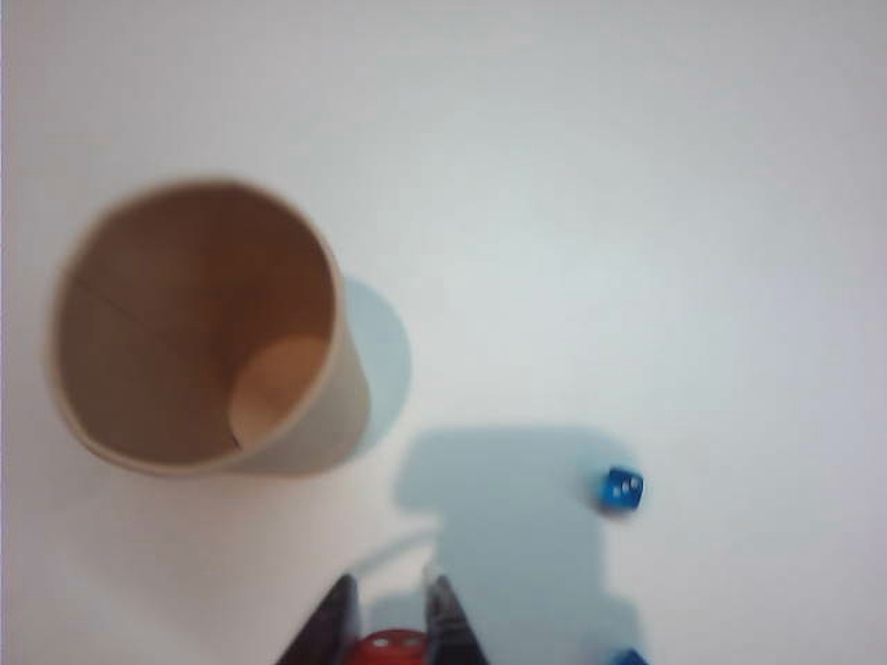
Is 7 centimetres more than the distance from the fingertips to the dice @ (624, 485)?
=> No
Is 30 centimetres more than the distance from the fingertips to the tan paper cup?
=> Yes
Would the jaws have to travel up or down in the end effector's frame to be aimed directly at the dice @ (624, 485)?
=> Down
